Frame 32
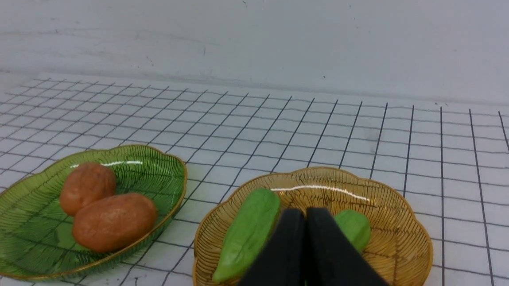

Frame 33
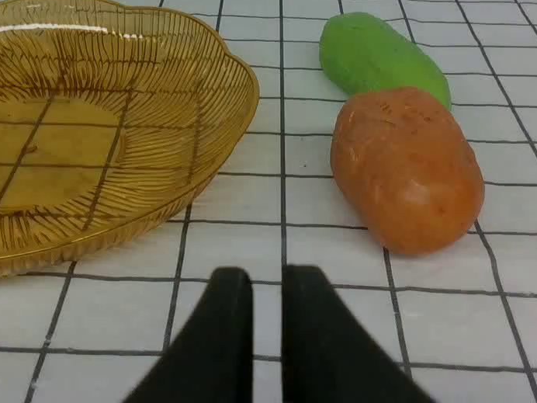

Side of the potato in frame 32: left.
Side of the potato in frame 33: right.
